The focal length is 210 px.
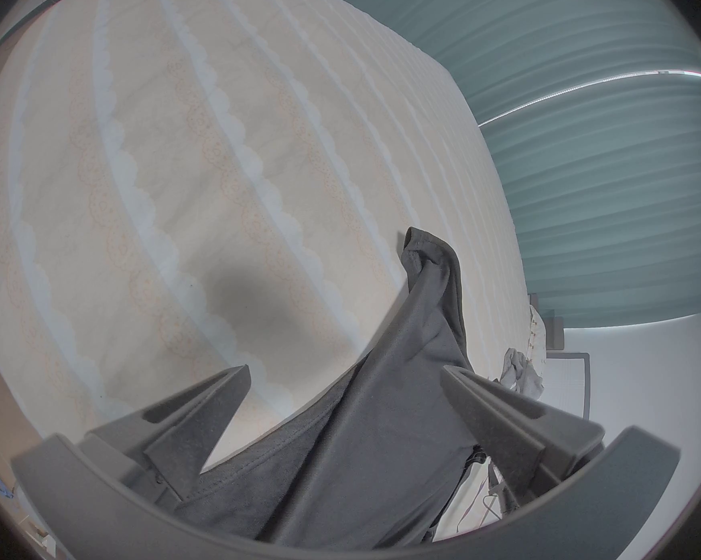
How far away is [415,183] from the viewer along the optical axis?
252 mm

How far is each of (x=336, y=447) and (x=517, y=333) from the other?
2.955 ft

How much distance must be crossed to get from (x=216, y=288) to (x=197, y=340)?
0.104ft

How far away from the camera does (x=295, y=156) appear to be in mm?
144

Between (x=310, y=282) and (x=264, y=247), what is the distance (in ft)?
0.13

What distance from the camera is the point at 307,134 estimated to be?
15.2cm

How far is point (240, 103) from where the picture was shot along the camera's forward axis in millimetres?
114

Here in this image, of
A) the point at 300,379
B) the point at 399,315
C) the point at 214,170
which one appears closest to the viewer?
the point at 214,170

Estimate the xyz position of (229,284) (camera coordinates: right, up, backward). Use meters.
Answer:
(-0.072, -0.003, -0.112)

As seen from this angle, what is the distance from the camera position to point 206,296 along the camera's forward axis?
0.10 meters

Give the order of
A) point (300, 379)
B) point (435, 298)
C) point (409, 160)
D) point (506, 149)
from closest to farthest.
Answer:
point (300, 379) → point (435, 298) → point (409, 160) → point (506, 149)

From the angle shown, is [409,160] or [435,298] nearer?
[435,298]

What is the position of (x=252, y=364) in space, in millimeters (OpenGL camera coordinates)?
(-61, -53, -117)

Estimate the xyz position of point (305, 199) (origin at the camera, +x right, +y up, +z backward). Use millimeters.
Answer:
(-34, 61, -149)

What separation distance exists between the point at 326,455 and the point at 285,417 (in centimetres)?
4.5

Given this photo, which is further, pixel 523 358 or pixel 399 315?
pixel 523 358

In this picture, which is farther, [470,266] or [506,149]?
[506,149]

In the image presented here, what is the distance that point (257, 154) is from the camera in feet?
0.41

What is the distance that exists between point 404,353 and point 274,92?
264mm

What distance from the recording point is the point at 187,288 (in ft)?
0.32

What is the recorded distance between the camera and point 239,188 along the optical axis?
117 mm

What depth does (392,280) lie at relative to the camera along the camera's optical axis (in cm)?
20.4

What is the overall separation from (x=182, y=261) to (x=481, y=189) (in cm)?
66.7
